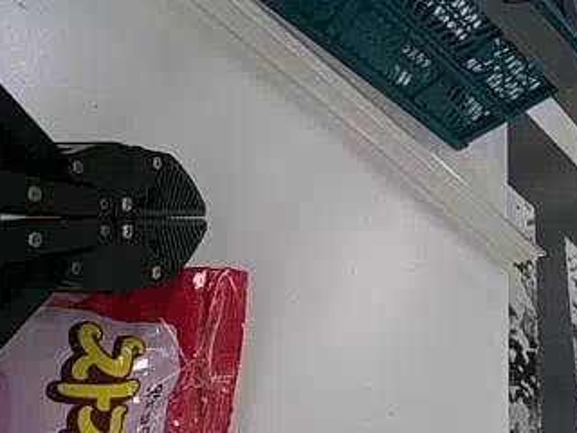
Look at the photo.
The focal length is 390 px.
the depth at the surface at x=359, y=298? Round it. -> Somewhere near 12 in.
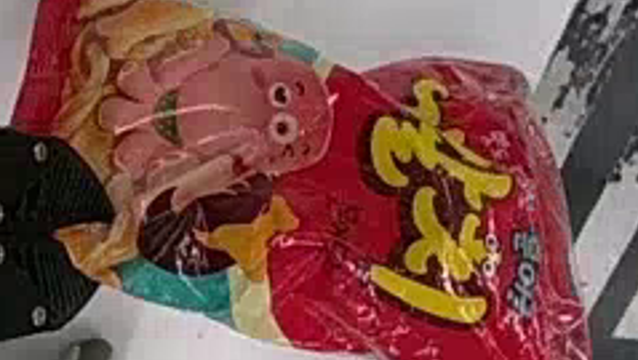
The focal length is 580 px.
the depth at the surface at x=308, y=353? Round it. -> Somewhere near 17 in.
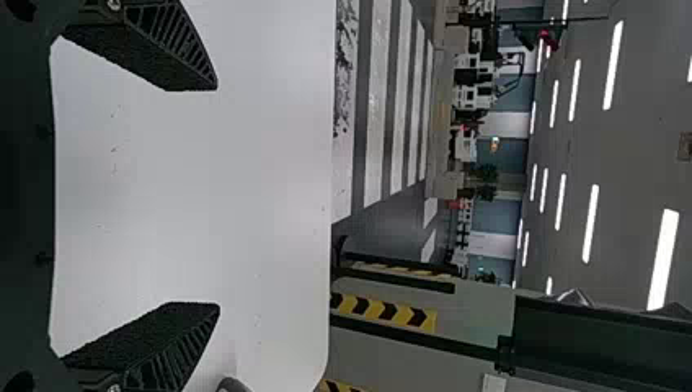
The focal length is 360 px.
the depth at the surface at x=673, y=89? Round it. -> Somewhere near 137 in.
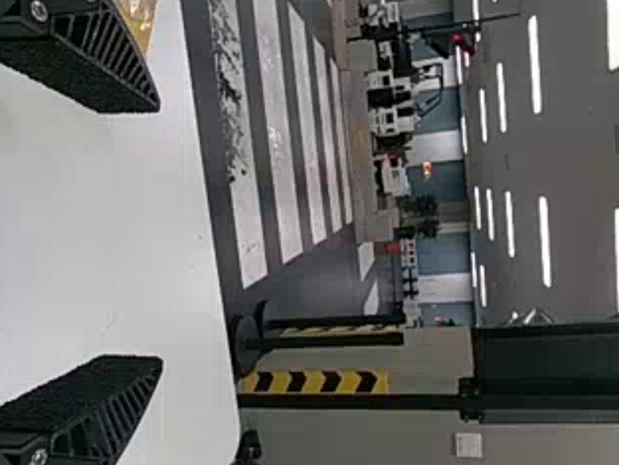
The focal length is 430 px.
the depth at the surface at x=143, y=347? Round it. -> Somewhere near 17 in.
